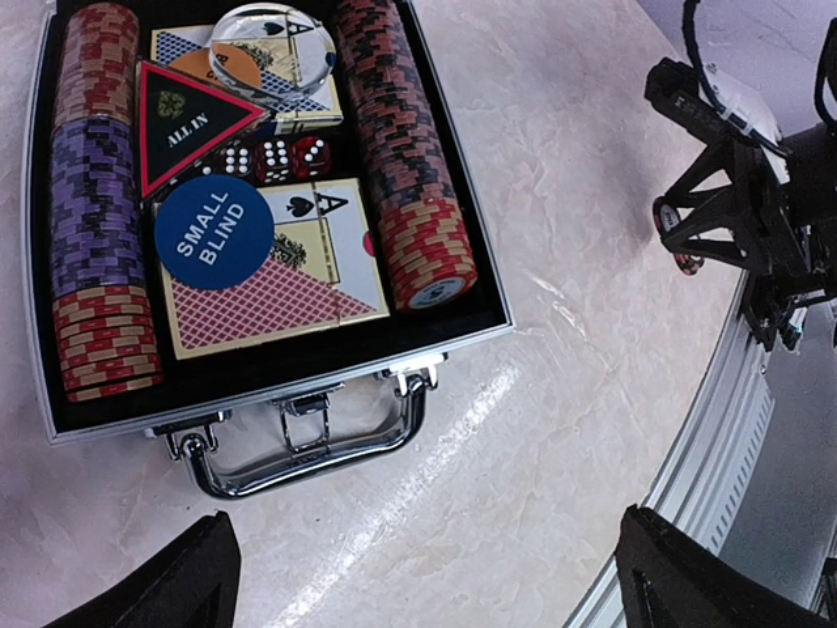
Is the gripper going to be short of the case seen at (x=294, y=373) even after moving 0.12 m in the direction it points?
No
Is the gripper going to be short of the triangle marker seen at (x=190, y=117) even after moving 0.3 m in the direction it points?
No
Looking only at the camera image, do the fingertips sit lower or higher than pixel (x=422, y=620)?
Higher
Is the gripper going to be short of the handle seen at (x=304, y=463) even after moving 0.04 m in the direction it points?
Yes
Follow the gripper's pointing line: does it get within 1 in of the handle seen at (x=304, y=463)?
No
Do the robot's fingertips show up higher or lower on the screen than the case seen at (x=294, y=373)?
Lower
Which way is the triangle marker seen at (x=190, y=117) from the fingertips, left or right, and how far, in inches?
Left by 3.7 in
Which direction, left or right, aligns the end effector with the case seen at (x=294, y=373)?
Left
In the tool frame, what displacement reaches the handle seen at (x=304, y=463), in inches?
Left by 2.0 in, then down by 2.0 in, then forward by 3.0 in
